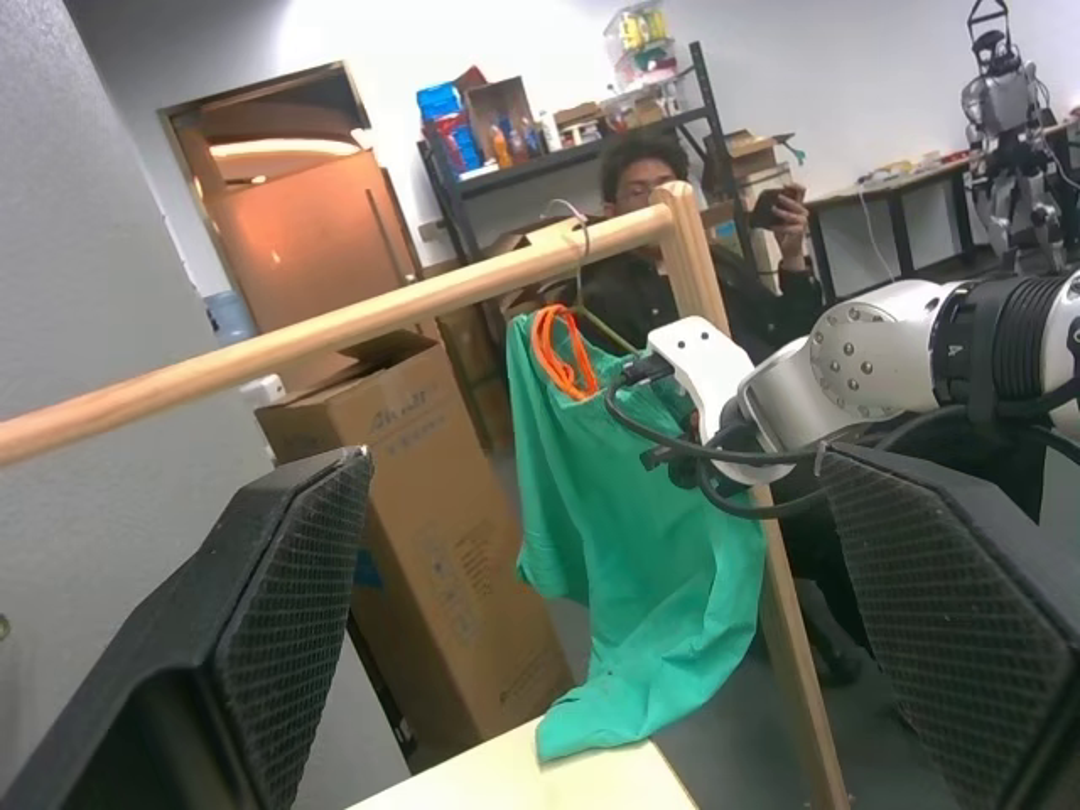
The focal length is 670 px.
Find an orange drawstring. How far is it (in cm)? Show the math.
Location: (564, 375)
Edges: (543, 308), (579, 401)
Span in pixels = sqrt((579 - 543)^2 + (401 - 308)^2) = 100 px
Physical span ≈ 8.1 cm
Depth = focal length * physical span / span in pixels = 670 * 8.1 / 100 = 54.3 cm
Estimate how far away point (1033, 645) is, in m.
0.06
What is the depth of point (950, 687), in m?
0.07
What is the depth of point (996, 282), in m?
0.27
